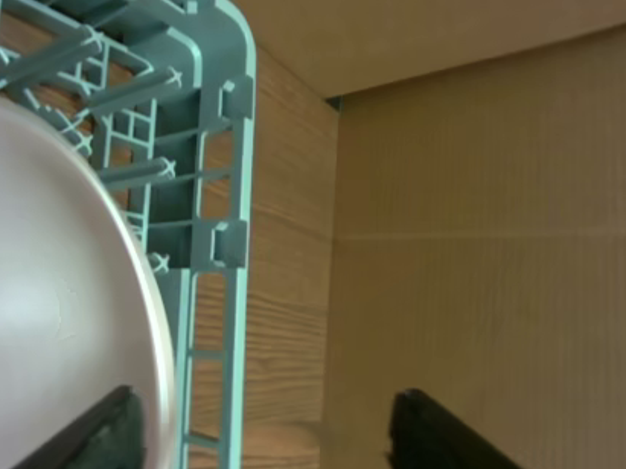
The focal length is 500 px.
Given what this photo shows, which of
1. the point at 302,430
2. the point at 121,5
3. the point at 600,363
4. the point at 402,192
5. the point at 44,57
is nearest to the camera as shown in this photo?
the point at 44,57

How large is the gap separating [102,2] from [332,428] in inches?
17.75

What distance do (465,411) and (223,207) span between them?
1.017 ft

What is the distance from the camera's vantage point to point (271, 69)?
497 mm

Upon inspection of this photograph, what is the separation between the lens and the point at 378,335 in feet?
1.717

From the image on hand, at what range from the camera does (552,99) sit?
474mm

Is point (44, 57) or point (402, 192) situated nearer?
point (44, 57)

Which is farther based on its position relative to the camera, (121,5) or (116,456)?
(121,5)

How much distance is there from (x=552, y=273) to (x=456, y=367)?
121mm

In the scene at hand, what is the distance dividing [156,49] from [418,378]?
1.242 ft

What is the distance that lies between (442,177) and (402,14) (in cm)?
16.3

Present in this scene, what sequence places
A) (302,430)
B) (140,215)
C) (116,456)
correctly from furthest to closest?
(302,430), (140,215), (116,456)

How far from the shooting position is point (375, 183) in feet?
1.828

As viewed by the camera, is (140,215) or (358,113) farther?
(358,113)

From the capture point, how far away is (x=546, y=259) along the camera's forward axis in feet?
1.492

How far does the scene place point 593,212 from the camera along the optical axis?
0.442 meters

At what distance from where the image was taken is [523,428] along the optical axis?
0.440m

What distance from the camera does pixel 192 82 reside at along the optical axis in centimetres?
31.5

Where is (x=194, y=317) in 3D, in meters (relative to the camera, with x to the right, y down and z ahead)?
(-0.075, 0.052, 0.307)

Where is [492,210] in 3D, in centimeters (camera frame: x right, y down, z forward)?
(16.9, -2.2, 48.5)

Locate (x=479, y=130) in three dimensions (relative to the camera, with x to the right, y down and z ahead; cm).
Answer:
(16.3, -10.3, 50.5)

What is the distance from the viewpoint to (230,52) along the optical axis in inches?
12.27

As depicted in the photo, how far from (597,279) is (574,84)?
176 mm
